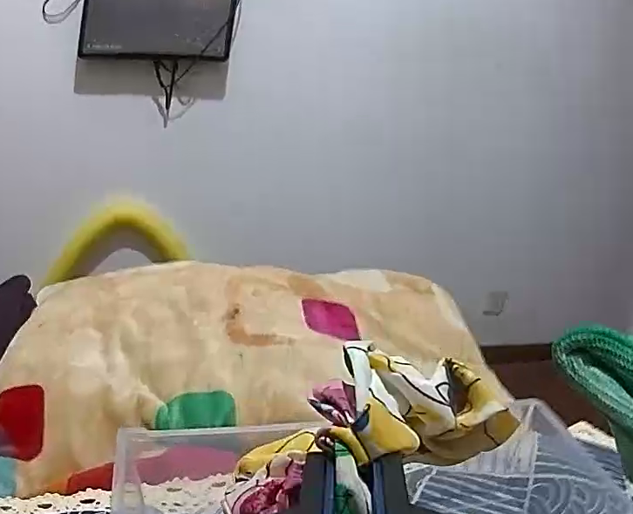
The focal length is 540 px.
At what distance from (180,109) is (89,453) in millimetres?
1090

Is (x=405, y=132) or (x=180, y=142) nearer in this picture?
(x=180, y=142)

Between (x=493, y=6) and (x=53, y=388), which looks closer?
(x=53, y=388)

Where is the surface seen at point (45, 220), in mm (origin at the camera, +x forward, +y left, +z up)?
(1396, 772, 124)

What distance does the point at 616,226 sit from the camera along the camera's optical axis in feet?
6.486

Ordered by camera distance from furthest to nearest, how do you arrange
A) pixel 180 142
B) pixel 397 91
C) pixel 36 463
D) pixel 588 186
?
pixel 588 186 > pixel 397 91 > pixel 180 142 > pixel 36 463

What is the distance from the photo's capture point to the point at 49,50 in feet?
4.107

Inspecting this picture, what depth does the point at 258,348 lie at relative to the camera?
67.8cm

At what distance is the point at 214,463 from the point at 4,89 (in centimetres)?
138.8

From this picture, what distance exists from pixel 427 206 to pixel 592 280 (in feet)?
2.903

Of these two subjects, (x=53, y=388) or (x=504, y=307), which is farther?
(x=504, y=307)

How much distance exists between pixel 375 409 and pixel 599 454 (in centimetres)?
33.0

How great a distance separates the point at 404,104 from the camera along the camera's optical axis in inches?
62.09

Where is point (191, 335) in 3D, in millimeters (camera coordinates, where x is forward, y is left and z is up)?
(685, 165, -100)

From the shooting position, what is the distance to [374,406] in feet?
0.415

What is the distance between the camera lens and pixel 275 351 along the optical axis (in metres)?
0.677

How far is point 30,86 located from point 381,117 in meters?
1.018

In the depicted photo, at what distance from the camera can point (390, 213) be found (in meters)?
1.686

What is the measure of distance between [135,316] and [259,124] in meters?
0.913

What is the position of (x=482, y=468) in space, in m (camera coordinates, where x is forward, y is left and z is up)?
(0.349, -0.118, -0.149)

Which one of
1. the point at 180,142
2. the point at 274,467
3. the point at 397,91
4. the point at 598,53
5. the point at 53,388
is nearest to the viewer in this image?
the point at 274,467

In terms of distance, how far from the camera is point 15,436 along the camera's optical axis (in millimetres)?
523

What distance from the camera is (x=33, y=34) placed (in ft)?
4.015
